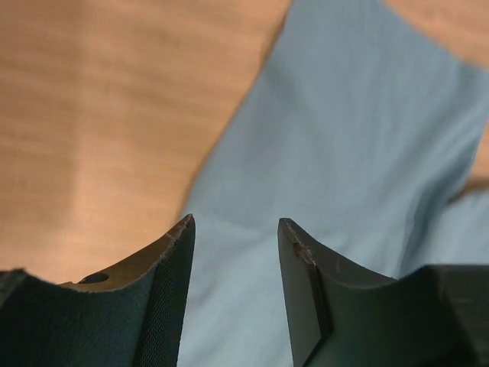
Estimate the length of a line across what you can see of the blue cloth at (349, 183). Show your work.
Physical span ≈ 23.2 cm
Edge pixels: (195, 183), (464, 183)
Span in the image = 464 - 195 = 269 px
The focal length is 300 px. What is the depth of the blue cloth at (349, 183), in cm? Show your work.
Depth = focal length * physical span / span in the image = 300 * 23.2 / 269 = 25.9 cm
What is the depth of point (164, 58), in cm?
21.0
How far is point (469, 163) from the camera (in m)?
0.26
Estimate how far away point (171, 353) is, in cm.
9.5
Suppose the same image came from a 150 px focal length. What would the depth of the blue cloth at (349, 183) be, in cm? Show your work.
Depth = focal length * physical span / span in the image = 150 * 23.2 / 269 = 12.9 cm
